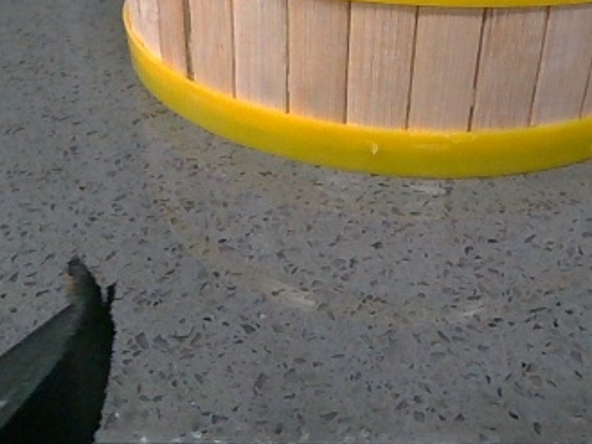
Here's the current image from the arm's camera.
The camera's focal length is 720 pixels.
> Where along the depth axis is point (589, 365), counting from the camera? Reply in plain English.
The range from the camera to point (589, 365) is 15.3 centimetres.
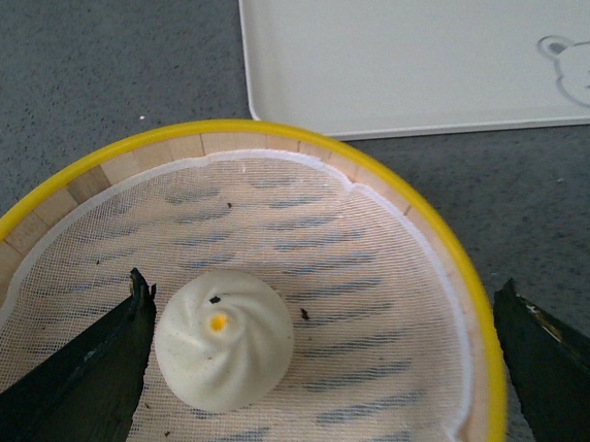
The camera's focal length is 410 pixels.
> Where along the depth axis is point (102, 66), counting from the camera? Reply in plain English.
The range from the camera to point (102, 66) is 32.5 centimetres.
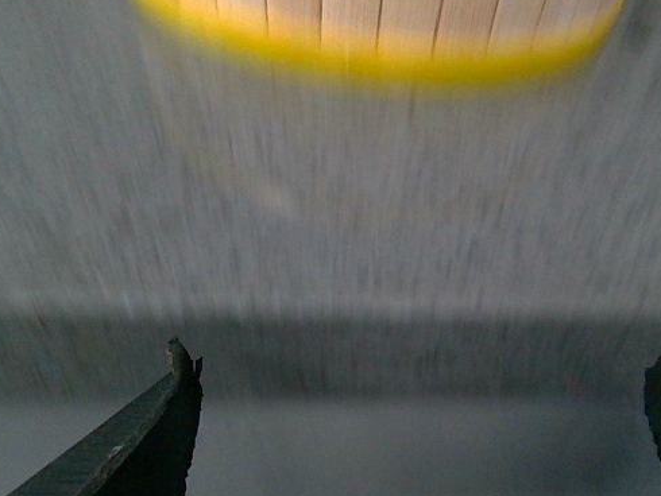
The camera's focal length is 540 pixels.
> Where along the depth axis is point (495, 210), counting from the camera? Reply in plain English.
The range from the camera to point (495, 210) is 16.3 centimetres.
